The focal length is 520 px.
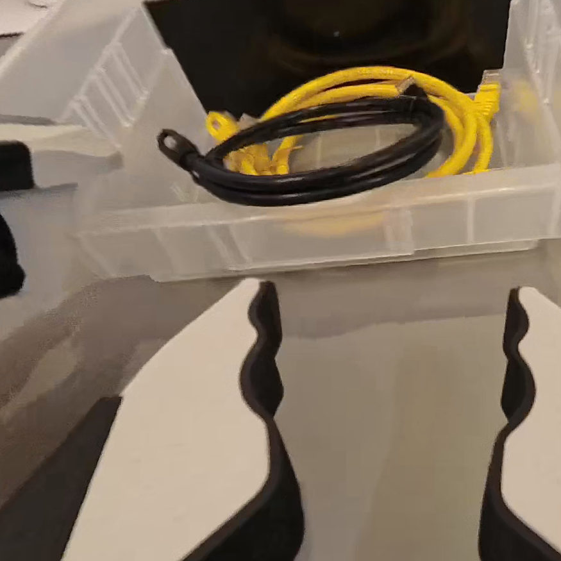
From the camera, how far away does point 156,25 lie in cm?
31.3

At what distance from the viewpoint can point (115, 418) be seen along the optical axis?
9.0cm

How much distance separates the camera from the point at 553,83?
7.41 inches

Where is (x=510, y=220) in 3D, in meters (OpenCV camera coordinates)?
(0.088, -0.023, 0.184)

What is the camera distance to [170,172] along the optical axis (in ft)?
0.98

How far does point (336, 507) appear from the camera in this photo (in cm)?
17.5

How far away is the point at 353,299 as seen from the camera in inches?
9.21

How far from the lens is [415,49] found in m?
0.29

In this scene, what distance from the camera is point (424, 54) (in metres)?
0.29

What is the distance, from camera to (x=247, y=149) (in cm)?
28.9
